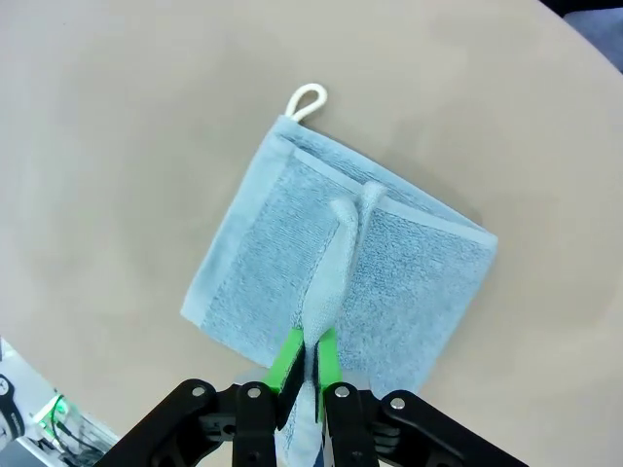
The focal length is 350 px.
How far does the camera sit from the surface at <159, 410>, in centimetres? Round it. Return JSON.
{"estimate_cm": 9}
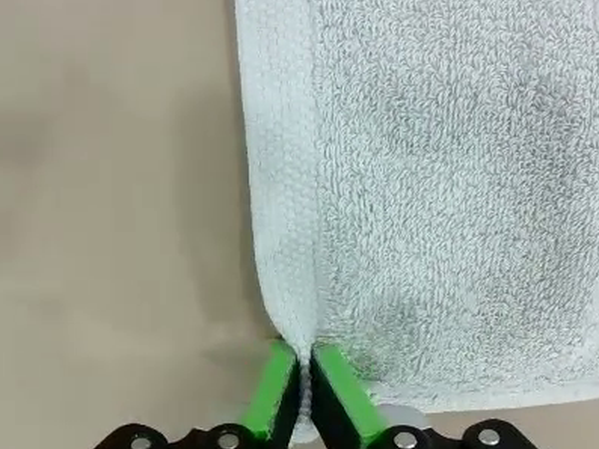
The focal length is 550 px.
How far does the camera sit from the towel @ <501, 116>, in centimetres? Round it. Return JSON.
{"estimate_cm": 13}
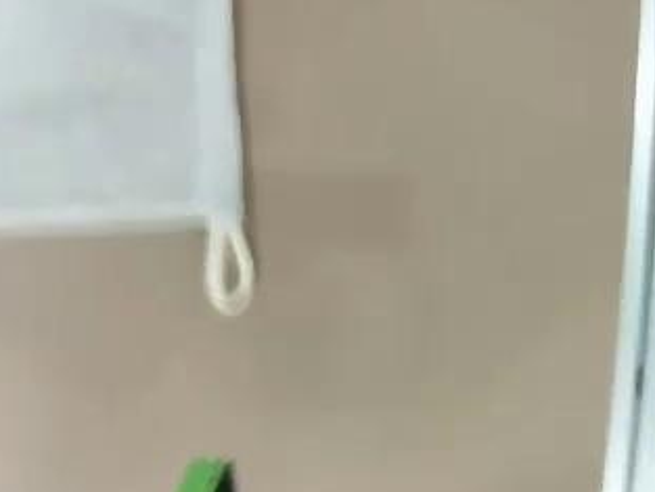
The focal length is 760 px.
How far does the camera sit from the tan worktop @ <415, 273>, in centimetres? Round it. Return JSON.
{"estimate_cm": 32}
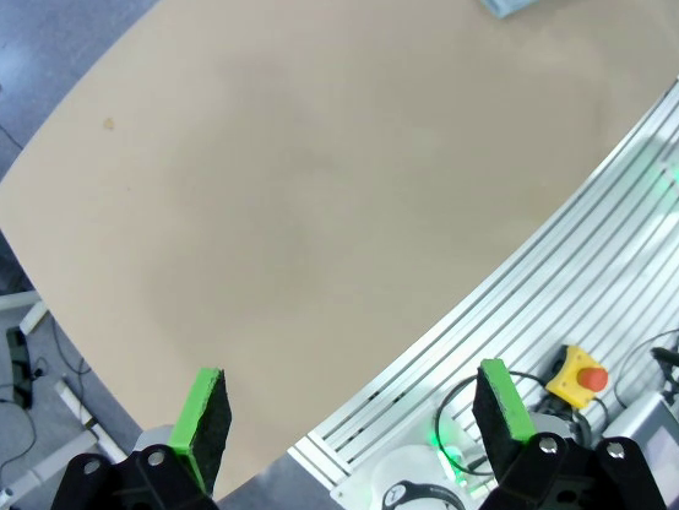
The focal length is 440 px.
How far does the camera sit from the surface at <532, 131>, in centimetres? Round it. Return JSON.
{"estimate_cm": 52}
